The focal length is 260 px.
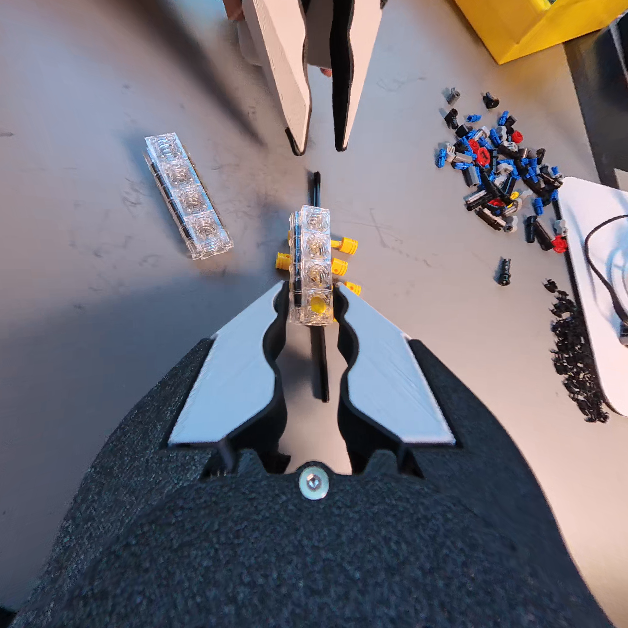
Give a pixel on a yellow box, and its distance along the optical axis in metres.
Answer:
(520, 24), 0.238 metres

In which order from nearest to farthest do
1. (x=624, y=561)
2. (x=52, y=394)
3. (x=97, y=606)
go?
(x=97, y=606) < (x=52, y=394) < (x=624, y=561)

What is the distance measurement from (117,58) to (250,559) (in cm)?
25.7

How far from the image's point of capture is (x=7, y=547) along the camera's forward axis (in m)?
0.107

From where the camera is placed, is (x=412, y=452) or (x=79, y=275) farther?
(x=79, y=275)

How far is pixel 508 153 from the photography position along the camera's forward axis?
24.3 centimetres

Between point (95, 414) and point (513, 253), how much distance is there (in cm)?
30.8

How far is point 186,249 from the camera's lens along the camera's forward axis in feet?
0.496

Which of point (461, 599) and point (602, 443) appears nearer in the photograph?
point (461, 599)

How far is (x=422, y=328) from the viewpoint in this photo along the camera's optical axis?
0.605 ft

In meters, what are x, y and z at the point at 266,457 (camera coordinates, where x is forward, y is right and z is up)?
(0.140, -0.025, -0.076)

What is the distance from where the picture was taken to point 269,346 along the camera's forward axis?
0.096m

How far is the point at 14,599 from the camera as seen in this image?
0.342ft

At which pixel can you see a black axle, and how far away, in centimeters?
(319, 367), 15.7 centimeters

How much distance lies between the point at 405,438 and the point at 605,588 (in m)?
0.266

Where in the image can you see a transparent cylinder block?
[311,271]

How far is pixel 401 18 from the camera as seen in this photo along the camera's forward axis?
0.814 feet

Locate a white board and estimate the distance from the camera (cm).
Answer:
(599, 334), 22.8 cm

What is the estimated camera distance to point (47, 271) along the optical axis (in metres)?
0.130

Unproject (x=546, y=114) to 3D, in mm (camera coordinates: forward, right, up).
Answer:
(283, 249, 214)

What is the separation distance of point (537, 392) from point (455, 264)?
0.115m
